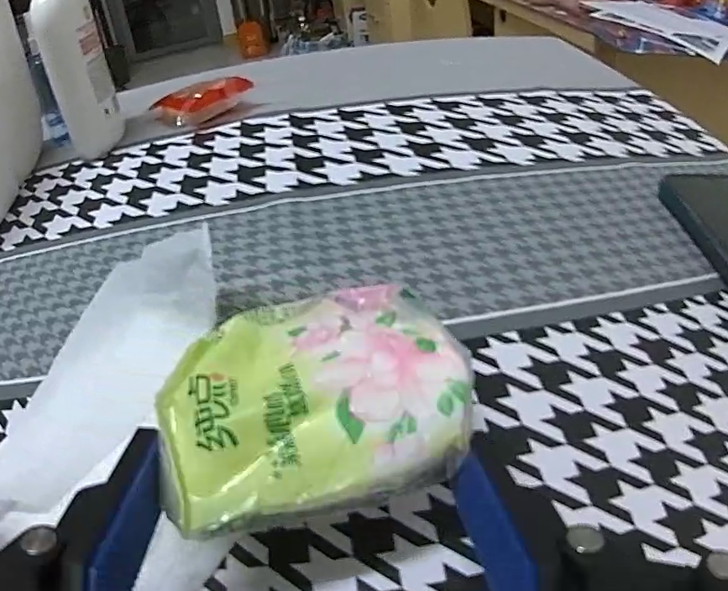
Operator: Distance from the green flowered tissue pack near (311, 402) to the spot at pixel (582, 363)? Measure in cm. A rough figure will do. Don't use digits.
Robot: twelve centimetres
Operator: What's the 3D distance the spot at pixel (136, 179) to the spot at pixel (269, 52)? Measure in cm. A rough figure will do. Don't use digits.
Robot: three hundred nineteen centimetres
Operator: Find the depth of the spot at pixel (296, 480). Measure in cm. A rough figure will do. Don't use digits.
Robot: ten centimetres
Operator: Next, the distance between the spot at pixel (158, 220) and the spot at pixel (415, 185). Measure in cm. A rough figure will do. Don't use digits.
Robot: fourteen centimetres
Operator: Estimate how far from the lens the green flowered tissue pack near (311, 402) is. Measure in cm. A rough figure will do. Don't use digits.
Robot: eleven centimetres
Operator: Give the 3D distance separating the spot at pixel (296, 480) and the spot at pixel (510, 140). Measure in cm. A rough figure will do. Don't use digits.
Robot: twenty-seven centimetres
